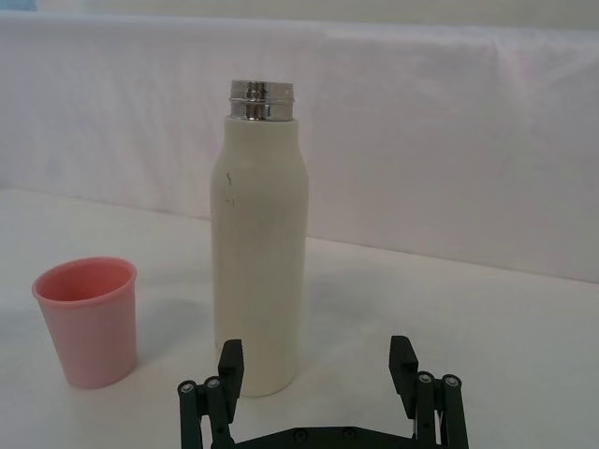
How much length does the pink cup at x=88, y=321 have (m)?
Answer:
0.100 m.
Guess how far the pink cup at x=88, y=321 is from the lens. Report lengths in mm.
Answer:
250 mm.
